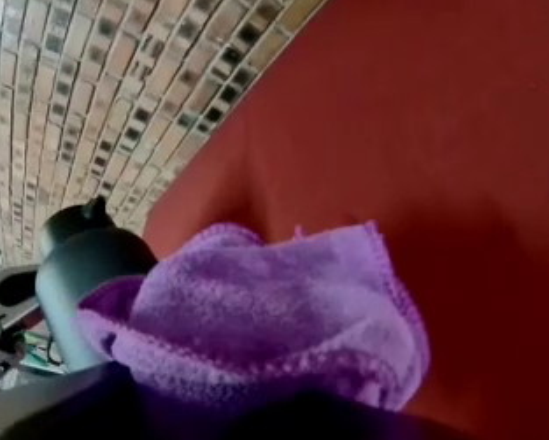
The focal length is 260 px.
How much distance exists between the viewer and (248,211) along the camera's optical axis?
0.316m

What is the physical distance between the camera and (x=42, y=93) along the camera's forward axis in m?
0.529

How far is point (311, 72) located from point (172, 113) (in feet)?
1.703

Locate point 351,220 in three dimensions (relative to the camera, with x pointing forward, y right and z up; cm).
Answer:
(20.9, 5.8, 0.0)

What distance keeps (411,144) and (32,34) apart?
0.828 metres

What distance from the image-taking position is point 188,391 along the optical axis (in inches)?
2.90

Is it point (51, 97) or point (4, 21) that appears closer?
point (4, 21)

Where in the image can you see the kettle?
(81, 262)

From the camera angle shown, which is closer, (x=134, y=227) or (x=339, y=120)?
(x=339, y=120)

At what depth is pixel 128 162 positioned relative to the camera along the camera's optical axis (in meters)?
0.801

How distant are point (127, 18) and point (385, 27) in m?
0.567

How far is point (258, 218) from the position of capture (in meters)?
0.295

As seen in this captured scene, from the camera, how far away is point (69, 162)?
0.739 metres

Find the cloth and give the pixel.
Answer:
[262,319]

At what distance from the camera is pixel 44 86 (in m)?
0.516

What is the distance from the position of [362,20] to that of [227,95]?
0.487 metres

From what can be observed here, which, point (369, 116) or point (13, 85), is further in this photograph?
point (13, 85)

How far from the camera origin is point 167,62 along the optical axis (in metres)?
0.582

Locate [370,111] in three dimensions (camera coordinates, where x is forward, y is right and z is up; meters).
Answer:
(0.233, 0.088, 0.093)
